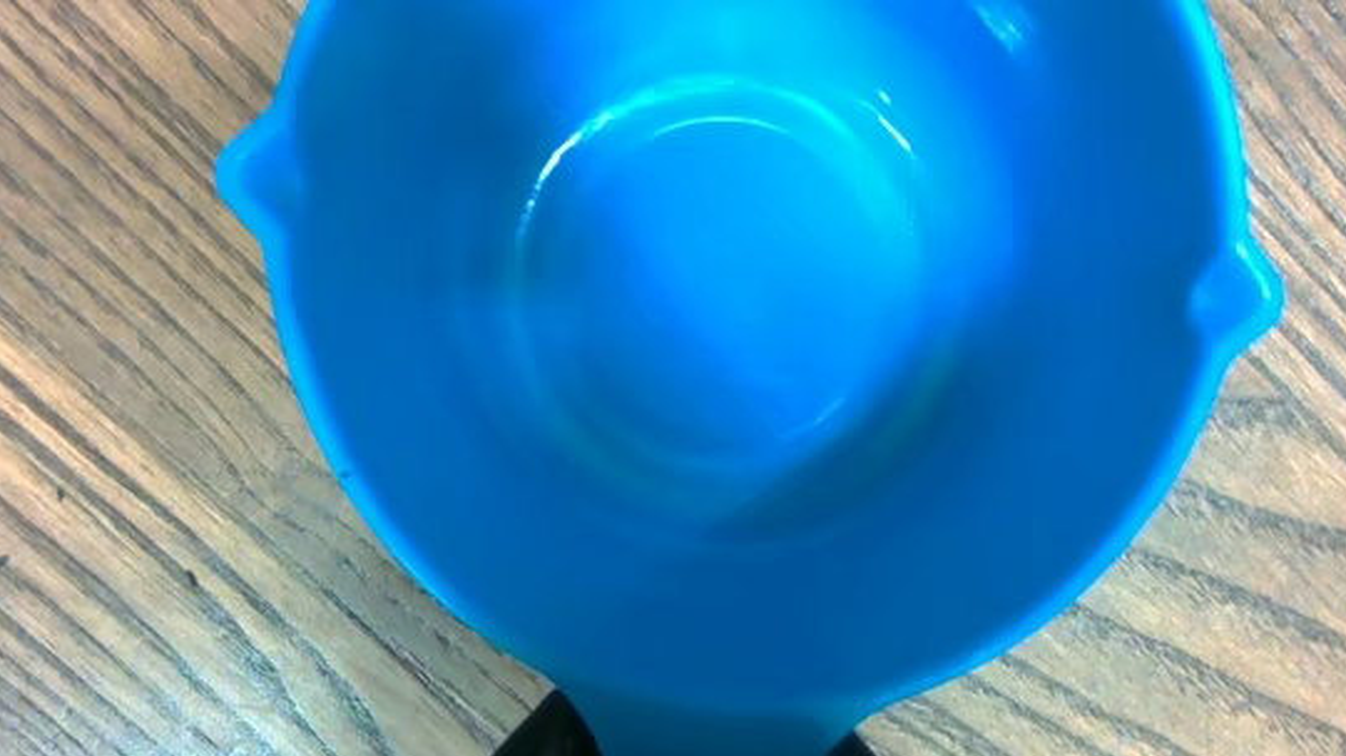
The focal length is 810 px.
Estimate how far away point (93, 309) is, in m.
0.115
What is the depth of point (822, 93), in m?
0.113
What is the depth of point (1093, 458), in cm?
8.3
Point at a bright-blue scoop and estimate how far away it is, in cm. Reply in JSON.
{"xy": [775, 282], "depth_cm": 11.7}
